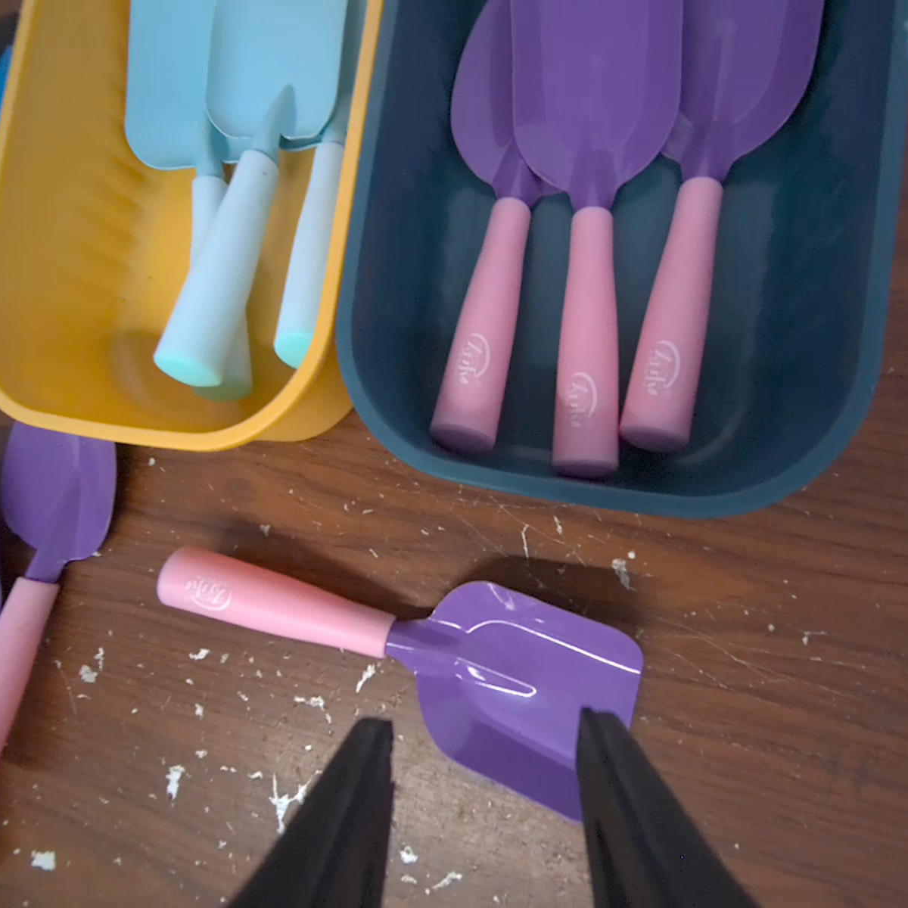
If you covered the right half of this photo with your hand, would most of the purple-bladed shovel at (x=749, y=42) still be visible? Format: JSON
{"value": "no"}
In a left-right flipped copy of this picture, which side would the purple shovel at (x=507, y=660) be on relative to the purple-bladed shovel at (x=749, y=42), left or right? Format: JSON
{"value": "right"}
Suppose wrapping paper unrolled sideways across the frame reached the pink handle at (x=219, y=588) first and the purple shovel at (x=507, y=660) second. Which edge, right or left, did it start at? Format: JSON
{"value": "left"}
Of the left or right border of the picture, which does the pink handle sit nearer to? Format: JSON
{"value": "left"}
